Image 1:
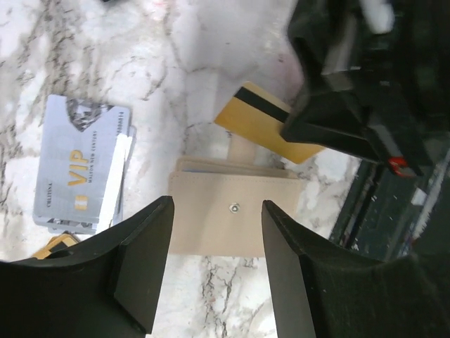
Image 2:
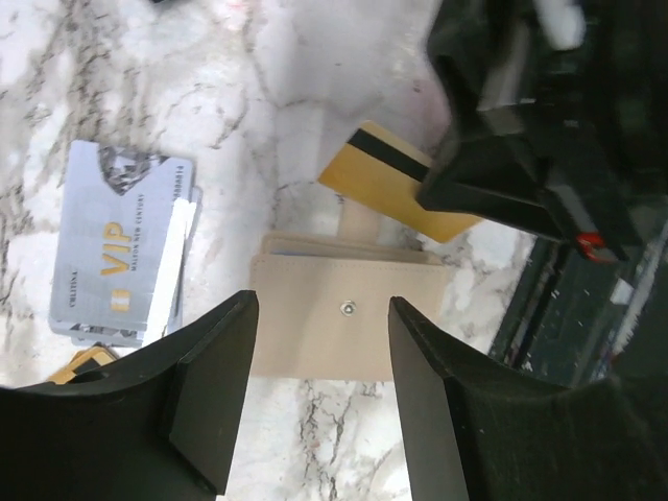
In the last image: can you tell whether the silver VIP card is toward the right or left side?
left
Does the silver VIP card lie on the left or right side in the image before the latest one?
left
